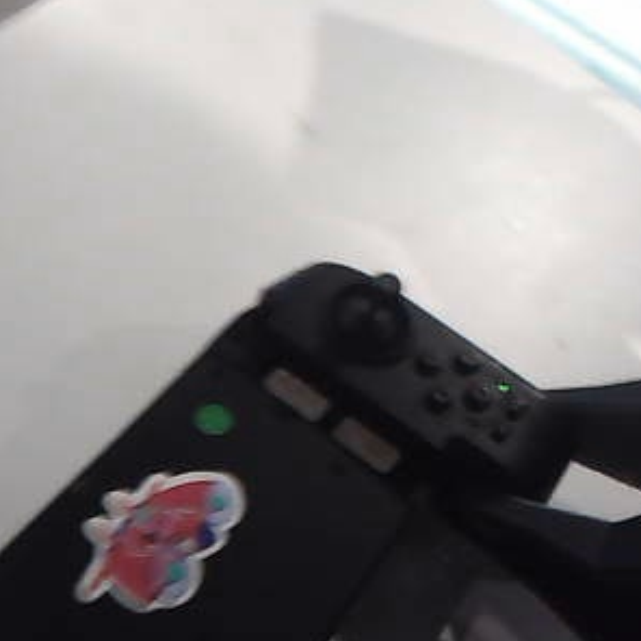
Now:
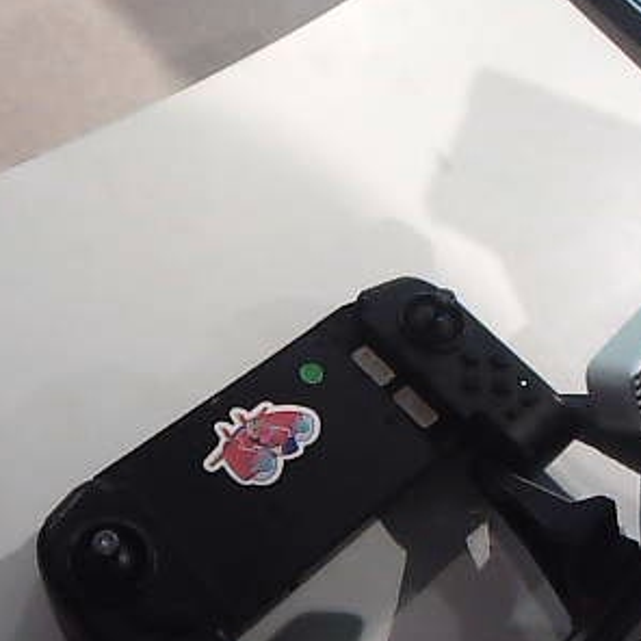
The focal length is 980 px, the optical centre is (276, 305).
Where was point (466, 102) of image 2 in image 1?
[316, 50]
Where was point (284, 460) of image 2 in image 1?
[200, 559]
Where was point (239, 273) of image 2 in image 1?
[71, 296]
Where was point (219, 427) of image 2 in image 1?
[91, 527]
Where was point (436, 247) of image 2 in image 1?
[321, 230]
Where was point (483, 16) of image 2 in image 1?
out of view
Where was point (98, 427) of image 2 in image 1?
out of view
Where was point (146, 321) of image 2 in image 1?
out of view
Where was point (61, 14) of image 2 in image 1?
out of view
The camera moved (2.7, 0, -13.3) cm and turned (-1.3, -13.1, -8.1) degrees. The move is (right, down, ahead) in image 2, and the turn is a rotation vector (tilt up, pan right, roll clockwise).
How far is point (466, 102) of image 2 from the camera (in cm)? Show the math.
Same point in image 1: (316, 50)
Lens distortion: small
With the camera's turn undone = (316, 50) rotated by (1.3, 13.1, 8.1) degrees = (587, 40)
Parallax in x = 587 - 466 = 121 px
Pixels from centre = 587 - 276 = 311 px
Depth = (focal length · move right - pixels from centre · move ahead) / parallax = (980 · 2.7 - 311 · (-13.3)) / 121 = (2646 - (-4136.3)) / 121 = 6782.3 / 121 = 56.1 cm
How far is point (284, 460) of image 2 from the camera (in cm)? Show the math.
Same point in image 1: (200, 559)
Lens distortion: small
With the camera's turn undone = (200, 559) rotated by (1.3, 13.1, 8.1) degrees = (391, 539)
Parallax in x = 391 - 284 = 107 px
Pixels from centre = 391 - 276 = 115 px
Depth = (focal length · move right - pixels from centre · move ahead) / parallax = (980 · 2.7 - 115 · (-13.3)) / 107 = (2646 - (-1529.5)) / 107 = 4175.5 / 107 = 39.0 cm
